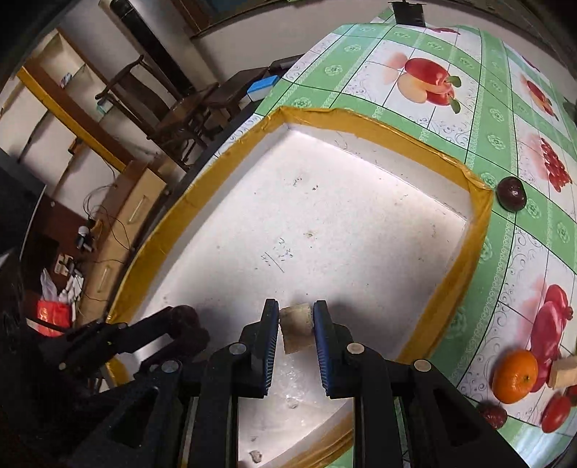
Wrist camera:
Query: How far does the surface at (330, 101) lie from the point of view of this shot?
Result: Approx. 20.1 cm
Query: What is the distance between the camera and the surface at (291, 259)?
Result: Approx. 15.7 cm
Query: Is it the case that the desk at (426, 86) lies farther from the camera than the surface at (405, 368)? (yes/no)
Result: Yes
Query: Compute the depth of the surface at (283, 227) in camera coordinates.
Result: Approx. 16.9 cm
Query: Is the surface at (143, 152) further back in the scene than the surface at (266, 176)? (yes/no)
Result: Yes
Query: How much distance separates the camera from the surface at (287, 84)?
Result: Approx. 22.1 cm
Query: Give me the direct distance from the surface at (405, 368) to the desk at (426, 86).
Result: Approx. 26.3 cm
